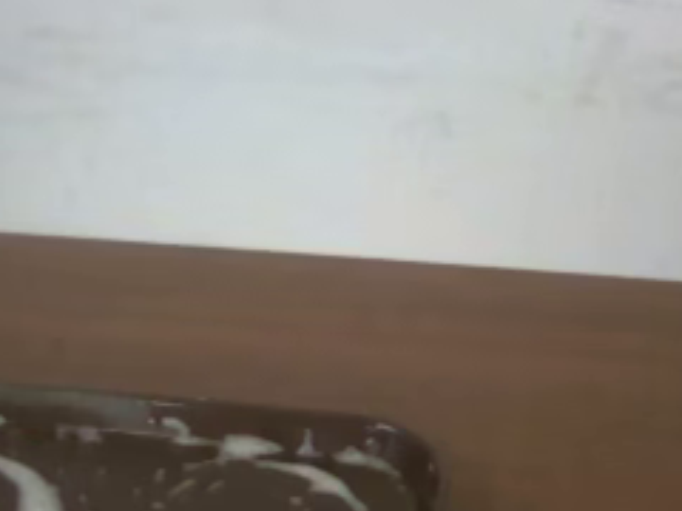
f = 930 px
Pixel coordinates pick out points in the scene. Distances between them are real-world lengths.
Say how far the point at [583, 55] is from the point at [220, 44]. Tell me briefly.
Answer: approx 0.230 metres
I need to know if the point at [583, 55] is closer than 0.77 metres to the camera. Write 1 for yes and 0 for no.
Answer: 1
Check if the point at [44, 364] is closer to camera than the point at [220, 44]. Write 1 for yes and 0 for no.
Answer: 1
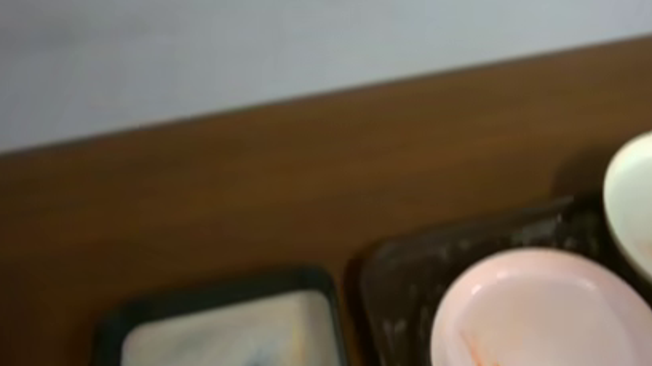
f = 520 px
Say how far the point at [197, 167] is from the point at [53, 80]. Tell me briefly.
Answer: approx 0.160 metres
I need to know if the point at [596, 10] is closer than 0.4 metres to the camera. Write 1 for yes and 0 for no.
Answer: 0
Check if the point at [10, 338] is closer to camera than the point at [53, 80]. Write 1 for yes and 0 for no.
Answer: 1
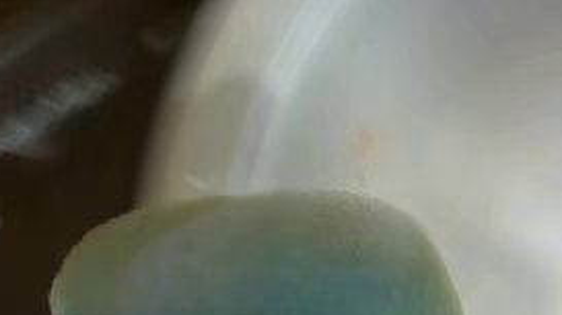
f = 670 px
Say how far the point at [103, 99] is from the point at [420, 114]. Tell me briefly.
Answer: approx 0.056 metres
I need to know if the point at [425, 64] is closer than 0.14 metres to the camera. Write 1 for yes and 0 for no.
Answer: 1
